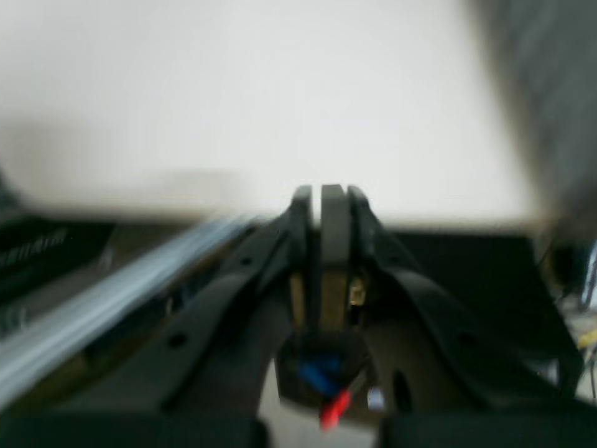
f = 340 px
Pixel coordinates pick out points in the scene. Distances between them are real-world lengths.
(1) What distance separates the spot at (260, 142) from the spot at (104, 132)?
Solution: ~117mm.
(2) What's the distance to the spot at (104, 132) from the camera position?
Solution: ~232mm.
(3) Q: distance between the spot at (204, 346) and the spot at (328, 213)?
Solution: ~51mm.
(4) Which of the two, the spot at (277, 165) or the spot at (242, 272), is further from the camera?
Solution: The spot at (277, 165).
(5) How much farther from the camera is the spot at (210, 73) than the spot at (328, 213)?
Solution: ~85mm.
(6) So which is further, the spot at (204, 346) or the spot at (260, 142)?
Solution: The spot at (260, 142).
